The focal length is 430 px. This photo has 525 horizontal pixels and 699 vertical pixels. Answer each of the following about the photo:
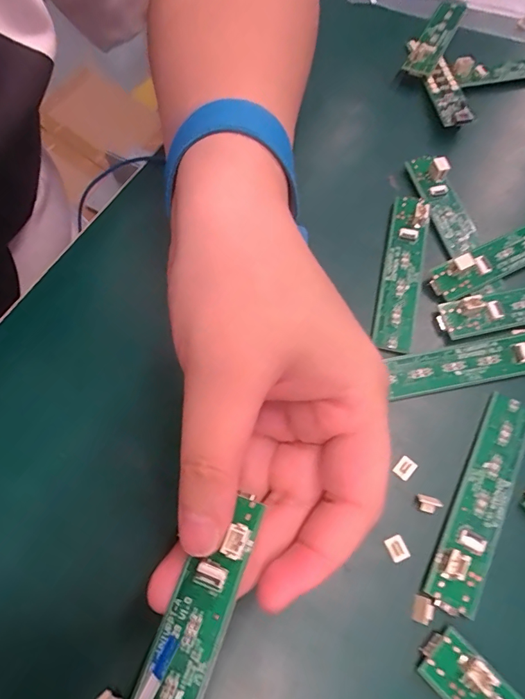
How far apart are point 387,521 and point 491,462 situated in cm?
4.6

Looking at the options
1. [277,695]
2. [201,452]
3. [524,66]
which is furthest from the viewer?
[524,66]

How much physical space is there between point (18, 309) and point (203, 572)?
144 millimetres

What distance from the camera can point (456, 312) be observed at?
0.189m

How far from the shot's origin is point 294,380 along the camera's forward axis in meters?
0.125

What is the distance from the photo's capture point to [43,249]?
24.9cm

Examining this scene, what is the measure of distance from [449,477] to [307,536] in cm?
7.0

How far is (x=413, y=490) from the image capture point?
164 mm

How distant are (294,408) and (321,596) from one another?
0.071 metres

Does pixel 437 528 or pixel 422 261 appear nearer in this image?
pixel 437 528

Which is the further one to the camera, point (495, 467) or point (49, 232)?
point (49, 232)

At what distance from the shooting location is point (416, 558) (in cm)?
15.4

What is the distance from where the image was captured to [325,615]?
149 mm

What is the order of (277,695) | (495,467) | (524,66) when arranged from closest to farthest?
(277,695)
(495,467)
(524,66)

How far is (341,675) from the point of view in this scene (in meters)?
0.144

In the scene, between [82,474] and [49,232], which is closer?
[82,474]

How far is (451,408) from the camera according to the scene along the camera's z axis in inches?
6.91

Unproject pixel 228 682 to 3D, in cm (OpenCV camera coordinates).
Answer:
(-1.1, 10.8, 14.1)

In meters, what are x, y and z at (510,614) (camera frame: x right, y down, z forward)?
(0.084, 0.090, 0.147)

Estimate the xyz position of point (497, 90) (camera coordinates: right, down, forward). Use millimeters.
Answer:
(132, -146, 244)

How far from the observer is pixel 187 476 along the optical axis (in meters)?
0.120

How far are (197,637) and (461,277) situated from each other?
0.170 metres

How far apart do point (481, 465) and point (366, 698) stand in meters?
0.089
